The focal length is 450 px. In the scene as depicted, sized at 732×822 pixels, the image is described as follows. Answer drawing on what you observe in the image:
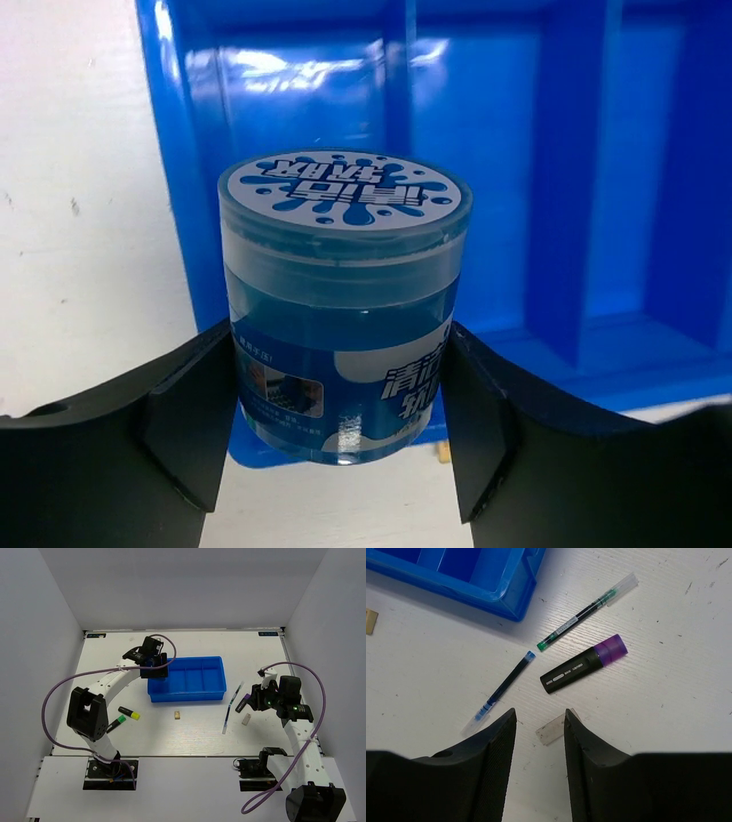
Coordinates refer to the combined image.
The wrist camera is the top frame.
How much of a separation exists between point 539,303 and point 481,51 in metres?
0.141

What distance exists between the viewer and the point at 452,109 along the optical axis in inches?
9.16

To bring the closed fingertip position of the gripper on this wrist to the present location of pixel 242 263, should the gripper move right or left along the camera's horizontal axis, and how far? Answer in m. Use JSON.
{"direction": "left", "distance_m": 0.020}

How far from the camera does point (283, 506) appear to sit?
0.308 metres

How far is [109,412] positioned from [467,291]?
0.731 ft

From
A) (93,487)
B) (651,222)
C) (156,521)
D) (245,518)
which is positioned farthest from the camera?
(245,518)

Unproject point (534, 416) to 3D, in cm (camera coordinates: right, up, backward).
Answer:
(2.8, -2.2, -7.0)

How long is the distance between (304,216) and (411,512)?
0.300 metres

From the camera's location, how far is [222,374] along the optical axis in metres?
0.121

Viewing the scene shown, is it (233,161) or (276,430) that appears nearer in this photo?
(276,430)

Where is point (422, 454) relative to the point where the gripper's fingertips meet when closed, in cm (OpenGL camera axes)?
(5.0, -10.5, -16.0)

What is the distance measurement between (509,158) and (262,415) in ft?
0.639

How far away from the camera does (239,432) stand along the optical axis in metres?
0.188

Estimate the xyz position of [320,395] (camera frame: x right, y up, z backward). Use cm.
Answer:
(-0.9, -2.8, -10.9)

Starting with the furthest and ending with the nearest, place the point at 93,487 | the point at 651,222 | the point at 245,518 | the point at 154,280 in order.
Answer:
the point at 245,518 > the point at 651,222 > the point at 154,280 > the point at 93,487

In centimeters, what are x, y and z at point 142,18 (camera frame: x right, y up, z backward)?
(-6.8, 8.2, -14.0)

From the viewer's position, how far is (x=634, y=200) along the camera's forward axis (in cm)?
26.3

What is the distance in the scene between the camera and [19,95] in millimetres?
209

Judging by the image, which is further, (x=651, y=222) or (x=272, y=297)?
(x=651, y=222)

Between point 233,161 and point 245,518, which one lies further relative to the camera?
point 245,518

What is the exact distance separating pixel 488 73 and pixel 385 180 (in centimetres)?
15.1

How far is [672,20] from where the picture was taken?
0.233 meters

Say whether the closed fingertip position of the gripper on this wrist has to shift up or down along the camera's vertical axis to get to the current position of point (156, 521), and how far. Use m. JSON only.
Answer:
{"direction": "down", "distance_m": 0.030}

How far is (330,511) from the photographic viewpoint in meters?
0.315

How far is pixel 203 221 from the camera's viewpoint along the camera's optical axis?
161mm

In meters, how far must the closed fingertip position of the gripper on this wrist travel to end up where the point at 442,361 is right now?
0.037

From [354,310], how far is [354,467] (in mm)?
242
